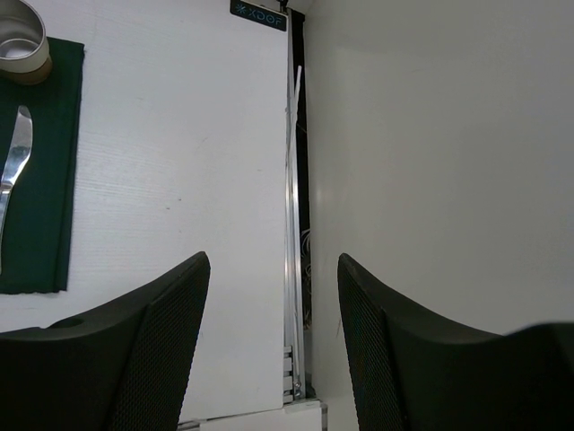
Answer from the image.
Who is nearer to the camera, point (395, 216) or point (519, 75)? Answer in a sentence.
Comparing point (395, 216) with point (519, 75), the nearer to the camera is point (519, 75).
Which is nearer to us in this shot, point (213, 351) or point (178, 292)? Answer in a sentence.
From the camera's viewpoint, the closer of point (213, 351) and point (178, 292) is point (178, 292).
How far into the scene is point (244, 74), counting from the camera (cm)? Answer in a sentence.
The camera's distance to point (244, 74) comes out to 61.1cm.
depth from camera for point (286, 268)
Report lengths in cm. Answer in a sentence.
Point (286, 268) lies at roughly 59.2cm from the camera.
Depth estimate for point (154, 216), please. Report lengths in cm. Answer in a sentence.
The distance from the camera to point (154, 216) is 51.2cm.
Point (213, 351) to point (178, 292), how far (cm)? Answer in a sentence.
The vector from point (213, 351) to point (178, 292) has a length of 45.1cm.
